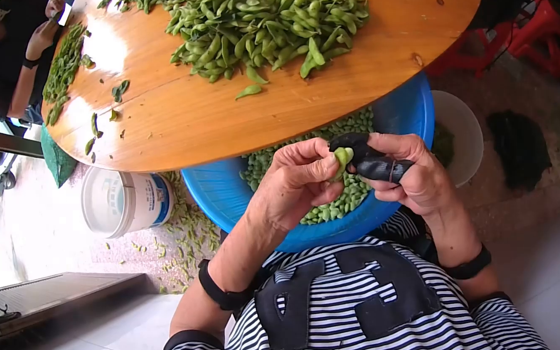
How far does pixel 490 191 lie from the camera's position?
35.41 inches

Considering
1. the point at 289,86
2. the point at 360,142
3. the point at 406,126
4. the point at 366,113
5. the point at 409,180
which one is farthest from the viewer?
the point at 366,113

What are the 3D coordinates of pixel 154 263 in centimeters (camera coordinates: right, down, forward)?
(-62.2, 41.8, 109.7)

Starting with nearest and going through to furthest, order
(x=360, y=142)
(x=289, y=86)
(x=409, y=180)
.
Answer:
(x=409, y=180)
(x=360, y=142)
(x=289, y=86)

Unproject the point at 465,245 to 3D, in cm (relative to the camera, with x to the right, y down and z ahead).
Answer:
(22.1, 8.3, 24.3)

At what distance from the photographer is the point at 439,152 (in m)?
0.834

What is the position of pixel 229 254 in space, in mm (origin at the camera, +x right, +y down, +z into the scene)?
(-62, 95, 295)

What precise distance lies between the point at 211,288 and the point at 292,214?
0.145m

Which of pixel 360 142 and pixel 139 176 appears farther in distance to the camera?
pixel 139 176

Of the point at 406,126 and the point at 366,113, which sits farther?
the point at 366,113

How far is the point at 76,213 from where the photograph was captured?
115.2 cm

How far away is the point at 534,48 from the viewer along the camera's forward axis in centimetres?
69.5

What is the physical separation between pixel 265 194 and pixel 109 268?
1.395 meters

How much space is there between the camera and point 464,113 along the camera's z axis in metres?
0.633

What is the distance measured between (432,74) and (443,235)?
39.48 inches

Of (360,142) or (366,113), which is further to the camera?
(366,113)

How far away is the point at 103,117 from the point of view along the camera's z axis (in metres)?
0.368

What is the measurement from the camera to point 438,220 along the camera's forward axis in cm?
24.9

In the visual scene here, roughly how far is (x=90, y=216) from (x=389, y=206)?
3.412 ft

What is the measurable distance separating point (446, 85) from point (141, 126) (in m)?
1.180

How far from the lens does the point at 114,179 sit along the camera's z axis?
966 millimetres

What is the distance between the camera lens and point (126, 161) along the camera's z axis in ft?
1.155

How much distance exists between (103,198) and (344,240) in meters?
1.048
